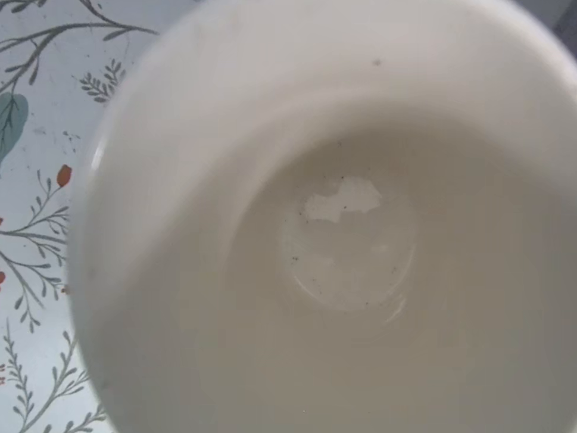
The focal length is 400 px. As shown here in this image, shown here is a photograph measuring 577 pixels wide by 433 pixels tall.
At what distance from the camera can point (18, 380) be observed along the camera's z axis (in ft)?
0.595

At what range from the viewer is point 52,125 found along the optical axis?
7.67 inches

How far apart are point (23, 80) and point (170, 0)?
0.073 m

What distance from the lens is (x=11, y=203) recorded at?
0.192 metres

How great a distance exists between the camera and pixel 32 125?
196mm

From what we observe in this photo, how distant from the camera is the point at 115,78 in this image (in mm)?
194

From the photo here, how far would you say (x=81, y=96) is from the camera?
0.639ft

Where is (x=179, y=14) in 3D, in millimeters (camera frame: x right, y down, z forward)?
(-46, -81, 194)

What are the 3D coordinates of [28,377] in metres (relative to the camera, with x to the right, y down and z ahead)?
(-0.112, 0.066, 0.181)

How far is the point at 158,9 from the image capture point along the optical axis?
0.196 m

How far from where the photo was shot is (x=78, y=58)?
0.197m

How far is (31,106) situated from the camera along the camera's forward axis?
7.76 inches

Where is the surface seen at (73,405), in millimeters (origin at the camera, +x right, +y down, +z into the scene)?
(-92, 77, 177)
